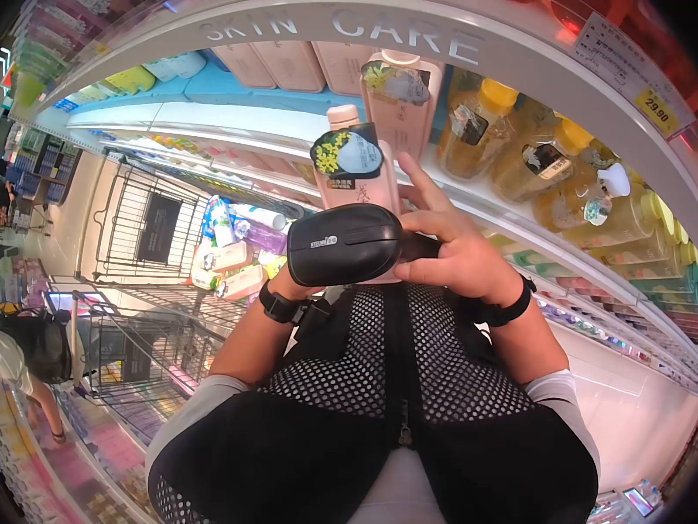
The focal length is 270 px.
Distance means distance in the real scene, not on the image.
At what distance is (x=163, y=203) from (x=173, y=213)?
0.062 metres

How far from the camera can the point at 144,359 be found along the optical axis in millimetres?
830

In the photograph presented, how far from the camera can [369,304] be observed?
1.114ft

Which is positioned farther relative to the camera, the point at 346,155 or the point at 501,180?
the point at 501,180

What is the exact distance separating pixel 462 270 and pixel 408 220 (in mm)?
67

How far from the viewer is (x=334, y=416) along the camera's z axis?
0.186m

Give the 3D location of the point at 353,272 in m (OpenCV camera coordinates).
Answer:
(0.004, 0.008, 0.213)

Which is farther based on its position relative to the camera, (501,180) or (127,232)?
(127,232)

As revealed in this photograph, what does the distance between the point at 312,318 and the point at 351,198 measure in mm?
171

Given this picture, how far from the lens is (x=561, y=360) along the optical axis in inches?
9.88

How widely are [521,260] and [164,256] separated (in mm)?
1192

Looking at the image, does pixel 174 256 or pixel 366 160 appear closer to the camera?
pixel 366 160

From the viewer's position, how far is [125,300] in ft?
5.168

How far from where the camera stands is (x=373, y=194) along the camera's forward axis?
0.264 meters

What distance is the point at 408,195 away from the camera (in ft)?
0.993

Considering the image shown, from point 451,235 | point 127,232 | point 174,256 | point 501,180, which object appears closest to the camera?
point 451,235

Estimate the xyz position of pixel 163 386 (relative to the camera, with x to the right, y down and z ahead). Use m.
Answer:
(-0.902, 0.616, 0.971)

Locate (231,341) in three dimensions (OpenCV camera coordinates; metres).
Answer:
(-0.168, 0.115, 0.348)

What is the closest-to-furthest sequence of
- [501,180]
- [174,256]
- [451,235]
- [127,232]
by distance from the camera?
[451,235] < [501,180] < [127,232] < [174,256]

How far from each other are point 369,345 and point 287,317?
13.6 cm

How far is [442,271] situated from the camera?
0.228 m

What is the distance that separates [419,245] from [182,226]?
101.1 cm

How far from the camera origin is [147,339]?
88.3cm
